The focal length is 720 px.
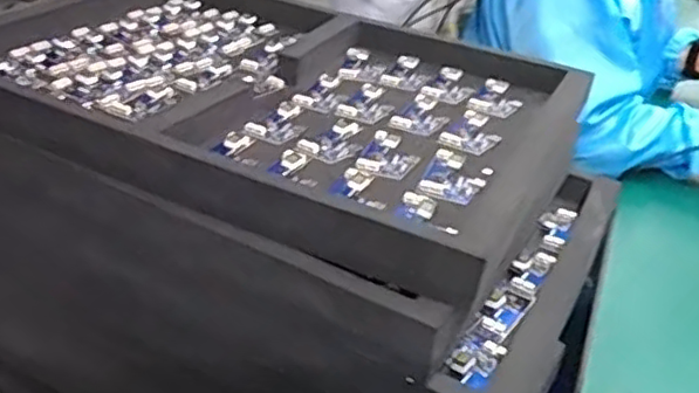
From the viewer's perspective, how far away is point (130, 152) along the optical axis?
41.2 cm

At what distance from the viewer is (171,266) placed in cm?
44.0

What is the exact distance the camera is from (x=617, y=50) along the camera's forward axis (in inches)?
34.84

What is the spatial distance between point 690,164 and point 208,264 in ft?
2.242

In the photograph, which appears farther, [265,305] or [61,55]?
[61,55]

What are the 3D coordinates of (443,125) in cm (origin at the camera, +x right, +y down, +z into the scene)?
(6.6, -5.1, 51.3)

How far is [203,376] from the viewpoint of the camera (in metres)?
0.469

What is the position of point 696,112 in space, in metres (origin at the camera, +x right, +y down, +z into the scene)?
(0.423, -0.104, 0.885)

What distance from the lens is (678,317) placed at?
2.256ft

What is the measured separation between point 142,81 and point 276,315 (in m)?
0.228

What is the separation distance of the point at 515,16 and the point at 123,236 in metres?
0.634

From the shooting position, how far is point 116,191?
43.6 cm

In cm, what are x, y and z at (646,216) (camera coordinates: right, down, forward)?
(33.6, 2.2, 82.4)

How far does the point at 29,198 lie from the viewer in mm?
486

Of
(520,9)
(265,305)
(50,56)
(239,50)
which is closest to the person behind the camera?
(265,305)

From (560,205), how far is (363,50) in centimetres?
20.6

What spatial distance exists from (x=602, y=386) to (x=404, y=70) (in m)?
0.306

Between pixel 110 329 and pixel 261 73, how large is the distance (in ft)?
0.750

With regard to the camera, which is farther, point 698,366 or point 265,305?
point 698,366

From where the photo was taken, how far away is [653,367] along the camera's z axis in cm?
62.6

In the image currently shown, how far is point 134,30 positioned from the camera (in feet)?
2.000

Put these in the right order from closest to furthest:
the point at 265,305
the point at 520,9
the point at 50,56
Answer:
the point at 265,305, the point at 50,56, the point at 520,9

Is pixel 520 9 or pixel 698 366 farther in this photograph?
pixel 520 9
